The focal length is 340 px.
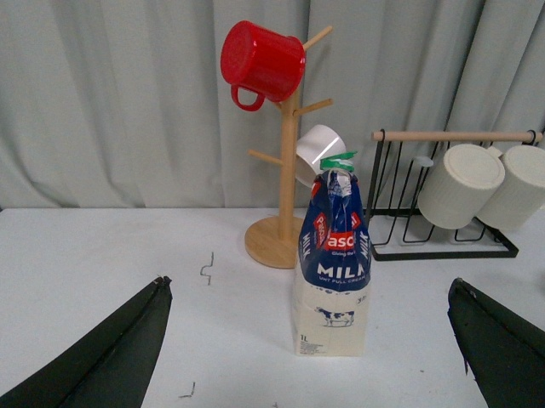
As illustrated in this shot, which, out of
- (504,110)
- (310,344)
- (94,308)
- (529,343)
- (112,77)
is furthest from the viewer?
(504,110)

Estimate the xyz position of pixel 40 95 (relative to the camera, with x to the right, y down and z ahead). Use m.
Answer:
(-0.326, -0.160, 0.474)

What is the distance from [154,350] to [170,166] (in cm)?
49.9

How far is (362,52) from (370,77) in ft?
0.126

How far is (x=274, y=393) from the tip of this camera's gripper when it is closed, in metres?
0.284

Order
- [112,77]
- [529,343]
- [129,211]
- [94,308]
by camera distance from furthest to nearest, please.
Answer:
[129,211], [112,77], [94,308], [529,343]

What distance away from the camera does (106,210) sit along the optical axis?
24.20 inches

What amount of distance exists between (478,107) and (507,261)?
0.788 ft

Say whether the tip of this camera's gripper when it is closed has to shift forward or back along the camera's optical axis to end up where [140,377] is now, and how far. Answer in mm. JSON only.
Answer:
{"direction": "back", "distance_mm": 18}

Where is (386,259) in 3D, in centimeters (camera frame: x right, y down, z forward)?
(17.1, 7.6, 51.0)

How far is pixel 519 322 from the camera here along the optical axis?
0.079 metres

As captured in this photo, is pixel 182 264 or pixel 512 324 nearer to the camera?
pixel 512 324

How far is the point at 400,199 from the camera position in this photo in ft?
1.930

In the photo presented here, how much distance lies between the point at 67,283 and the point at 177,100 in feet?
0.975

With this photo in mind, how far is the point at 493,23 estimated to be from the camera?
445mm

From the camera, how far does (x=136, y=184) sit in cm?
58.6

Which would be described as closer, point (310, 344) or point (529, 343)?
point (529, 343)

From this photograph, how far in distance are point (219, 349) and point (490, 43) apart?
0.532 meters

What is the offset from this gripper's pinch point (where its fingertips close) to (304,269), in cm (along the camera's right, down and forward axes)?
(2.1, 3.5, 21.6)

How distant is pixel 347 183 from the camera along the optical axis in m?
0.279

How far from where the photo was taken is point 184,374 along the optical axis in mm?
351

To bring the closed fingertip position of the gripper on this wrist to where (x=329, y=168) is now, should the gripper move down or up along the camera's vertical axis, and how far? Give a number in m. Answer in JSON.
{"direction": "up", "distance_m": 0.057}

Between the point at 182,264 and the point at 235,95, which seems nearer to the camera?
the point at 235,95

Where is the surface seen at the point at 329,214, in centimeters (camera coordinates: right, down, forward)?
(4.7, 0.4, 28.0)

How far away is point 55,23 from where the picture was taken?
0.422 meters

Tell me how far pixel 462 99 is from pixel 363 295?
38.2 centimetres

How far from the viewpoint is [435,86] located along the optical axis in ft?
1.628
